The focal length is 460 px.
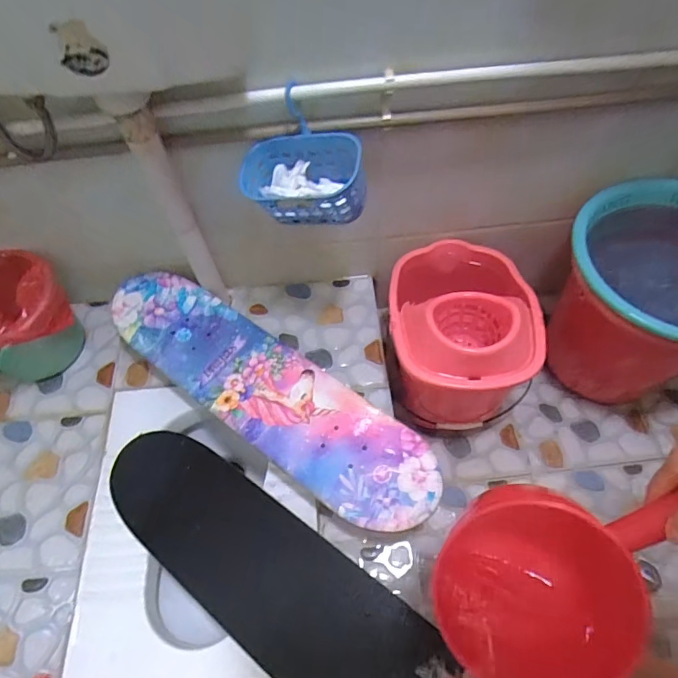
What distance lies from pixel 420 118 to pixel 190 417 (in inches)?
28.50

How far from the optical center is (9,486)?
0.891 m

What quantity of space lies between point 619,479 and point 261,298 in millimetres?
899

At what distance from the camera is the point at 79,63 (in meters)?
0.552

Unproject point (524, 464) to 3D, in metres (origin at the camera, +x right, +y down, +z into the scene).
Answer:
(0.414, 0.279, 1.036)

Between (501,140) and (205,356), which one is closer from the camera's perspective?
(501,140)

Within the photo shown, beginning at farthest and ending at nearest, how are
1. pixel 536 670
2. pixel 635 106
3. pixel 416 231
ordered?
1. pixel 416 231
2. pixel 635 106
3. pixel 536 670

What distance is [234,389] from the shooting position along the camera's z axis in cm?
90.6

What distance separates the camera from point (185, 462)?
2.900 ft

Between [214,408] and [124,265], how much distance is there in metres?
0.381

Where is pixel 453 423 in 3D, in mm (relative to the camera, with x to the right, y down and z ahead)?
(249, 186, 1015)

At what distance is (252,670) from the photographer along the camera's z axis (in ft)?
2.401

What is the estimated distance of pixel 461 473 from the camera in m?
1.033

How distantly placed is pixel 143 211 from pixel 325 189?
1.118 ft

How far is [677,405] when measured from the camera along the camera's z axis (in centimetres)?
110.0

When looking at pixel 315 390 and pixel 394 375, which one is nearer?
pixel 315 390

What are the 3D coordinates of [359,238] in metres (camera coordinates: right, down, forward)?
(0.047, -0.224, 1.038)

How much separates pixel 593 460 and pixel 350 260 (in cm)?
71.2

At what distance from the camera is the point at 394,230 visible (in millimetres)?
1026

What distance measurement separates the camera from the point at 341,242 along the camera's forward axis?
1.041m

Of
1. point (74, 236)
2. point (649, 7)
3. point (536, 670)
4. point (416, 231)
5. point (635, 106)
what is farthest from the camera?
point (416, 231)

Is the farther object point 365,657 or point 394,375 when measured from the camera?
point 394,375

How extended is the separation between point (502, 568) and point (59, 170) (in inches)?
35.29
